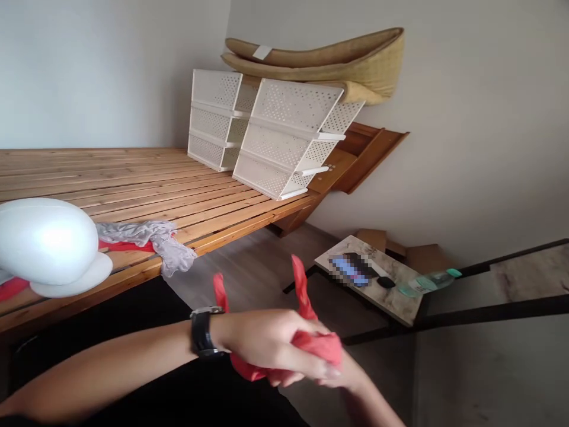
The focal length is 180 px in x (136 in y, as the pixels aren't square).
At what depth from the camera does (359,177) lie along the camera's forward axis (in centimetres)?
132.9

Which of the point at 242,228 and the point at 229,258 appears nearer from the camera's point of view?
the point at 242,228

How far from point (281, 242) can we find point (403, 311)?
2.795 feet

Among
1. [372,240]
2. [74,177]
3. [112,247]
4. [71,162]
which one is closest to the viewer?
[112,247]

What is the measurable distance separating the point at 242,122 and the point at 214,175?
572 millimetres

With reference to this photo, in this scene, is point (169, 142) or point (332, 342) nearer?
point (332, 342)

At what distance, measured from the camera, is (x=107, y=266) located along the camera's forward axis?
0.408m

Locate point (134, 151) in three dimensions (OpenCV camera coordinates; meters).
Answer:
(-1.065, -0.595, 1.096)

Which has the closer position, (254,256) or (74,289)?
(74,289)

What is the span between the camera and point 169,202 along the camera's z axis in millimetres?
748

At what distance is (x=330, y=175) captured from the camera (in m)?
1.322

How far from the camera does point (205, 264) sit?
1030mm

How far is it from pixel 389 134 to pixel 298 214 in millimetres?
756

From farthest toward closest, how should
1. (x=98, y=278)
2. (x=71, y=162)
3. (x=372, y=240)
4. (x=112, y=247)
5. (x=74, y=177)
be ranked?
(x=372, y=240)
(x=71, y=162)
(x=74, y=177)
(x=112, y=247)
(x=98, y=278)

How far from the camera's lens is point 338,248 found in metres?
1.005

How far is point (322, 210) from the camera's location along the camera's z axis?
1687 mm

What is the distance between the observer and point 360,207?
5.723ft

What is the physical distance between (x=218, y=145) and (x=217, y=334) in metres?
1.233

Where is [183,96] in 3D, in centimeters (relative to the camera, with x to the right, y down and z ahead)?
(-77.4, -120.6, 127.7)

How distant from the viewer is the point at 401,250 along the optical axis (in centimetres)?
144.1

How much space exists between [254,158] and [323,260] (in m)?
0.797

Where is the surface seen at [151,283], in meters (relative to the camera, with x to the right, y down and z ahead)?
(-0.439, 0.314, 0.522)

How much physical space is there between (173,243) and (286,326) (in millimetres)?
475
